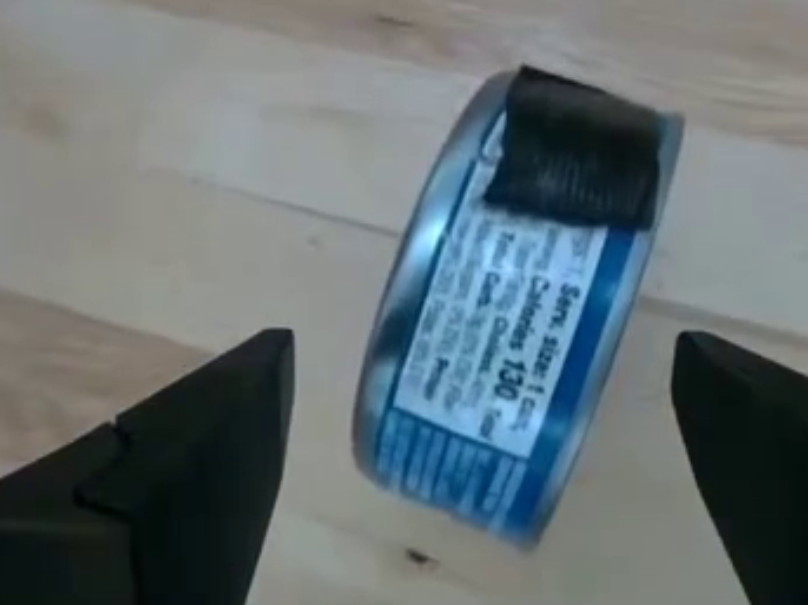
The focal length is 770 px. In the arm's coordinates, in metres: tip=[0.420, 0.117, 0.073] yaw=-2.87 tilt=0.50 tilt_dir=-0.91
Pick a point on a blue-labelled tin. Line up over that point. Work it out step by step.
Blue-labelled tin: pixel (519, 311)
Spot straight below the gripper: (486, 359)
Offset right in the image ~ 0.004 m
Offset up in the image ~ 0.007 m
Image right, in the arm's axes = (cos(yaw), sin(yaw)) = (cos(-2.87), sin(-2.87)) = (-0.963, -0.268)
Image up, in the arm's axes = (-sin(yaw), cos(yaw)) = (0.268, -0.963)
Move = offset right * image right + offset up * image up = 0.004 * (-0.963, -0.268) + 0.007 * (0.268, -0.963) = (-0.002, -0.008) m
Target = tip + move = (0.420, 0.117) + (-0.002, -0.008) = (0.418, 0.109) m
Length of the move = sqrt((-0.002)**2 + (-0.008)**2) = 0.008 m
Lined up before moving (within 0.02 m)? 0.008 < 0.02, so yes
